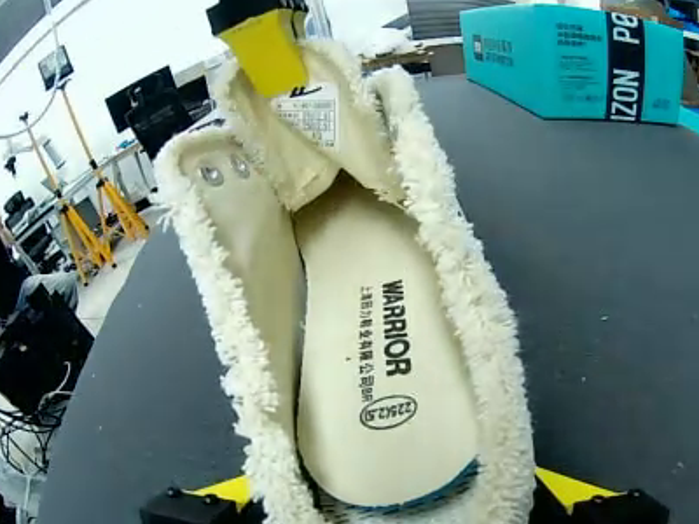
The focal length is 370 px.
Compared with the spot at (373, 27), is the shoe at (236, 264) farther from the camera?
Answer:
no
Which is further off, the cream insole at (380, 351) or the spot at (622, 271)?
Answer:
The more distant is the spot at (622, 271).
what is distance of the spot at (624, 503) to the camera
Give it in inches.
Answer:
1.9 in from the camera.
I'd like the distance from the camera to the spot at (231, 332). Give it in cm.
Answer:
Depth: 8.4 cm.
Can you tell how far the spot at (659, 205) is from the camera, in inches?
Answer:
Maybe 7.6 in.
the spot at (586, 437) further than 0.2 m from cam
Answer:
no
